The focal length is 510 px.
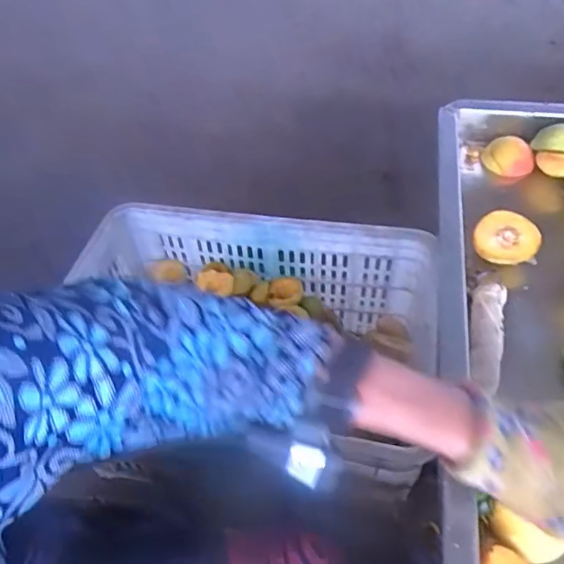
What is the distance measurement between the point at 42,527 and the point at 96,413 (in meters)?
0.213

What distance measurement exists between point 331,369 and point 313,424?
0.041 metres

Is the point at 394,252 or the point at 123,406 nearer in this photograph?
the point at 123,406

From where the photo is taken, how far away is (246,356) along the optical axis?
1.049ft

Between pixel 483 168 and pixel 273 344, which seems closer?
pixel 273 344

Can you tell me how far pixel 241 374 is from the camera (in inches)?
12.50

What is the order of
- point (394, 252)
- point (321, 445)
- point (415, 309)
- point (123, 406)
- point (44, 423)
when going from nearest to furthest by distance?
point (44, 423) < point (123, 406) < point (321, 445) < point (394, 252) < point (415, 309)

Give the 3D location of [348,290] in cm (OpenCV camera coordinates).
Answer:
(11.7, 1.6, 89.5)

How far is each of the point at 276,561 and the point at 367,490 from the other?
1.168ft

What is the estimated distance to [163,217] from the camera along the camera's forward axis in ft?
2.829

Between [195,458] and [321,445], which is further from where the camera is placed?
[195,458]

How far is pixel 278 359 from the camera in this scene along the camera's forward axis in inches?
12.65

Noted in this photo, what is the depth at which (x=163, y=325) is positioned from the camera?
0.308 metres

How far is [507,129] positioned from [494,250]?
0.742 ft

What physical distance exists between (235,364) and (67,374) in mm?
99

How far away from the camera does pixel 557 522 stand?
0.312m

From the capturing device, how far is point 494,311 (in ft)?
1.583

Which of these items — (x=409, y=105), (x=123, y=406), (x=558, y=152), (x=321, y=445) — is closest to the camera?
(x=123, y=406)

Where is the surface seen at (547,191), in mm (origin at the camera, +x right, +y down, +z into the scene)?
(335, -115, 640)

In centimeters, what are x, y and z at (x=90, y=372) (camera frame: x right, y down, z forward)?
(-10.3, 4.9, 27.3)

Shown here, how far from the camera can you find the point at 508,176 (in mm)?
653

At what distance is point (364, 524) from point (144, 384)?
56.7cm

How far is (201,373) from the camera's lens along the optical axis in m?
0.317
